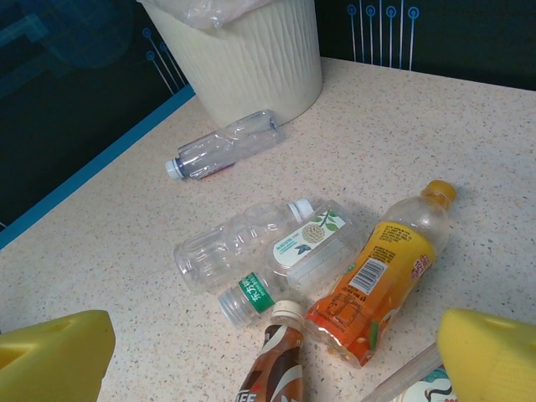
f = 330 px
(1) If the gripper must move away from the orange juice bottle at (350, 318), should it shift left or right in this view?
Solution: Left.
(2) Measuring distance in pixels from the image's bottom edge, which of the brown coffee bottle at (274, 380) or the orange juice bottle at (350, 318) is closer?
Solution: The brown coffee bottle.
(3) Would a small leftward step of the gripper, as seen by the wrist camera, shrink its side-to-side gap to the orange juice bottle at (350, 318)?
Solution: No.
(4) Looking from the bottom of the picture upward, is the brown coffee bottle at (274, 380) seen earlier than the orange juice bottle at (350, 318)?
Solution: Yes.
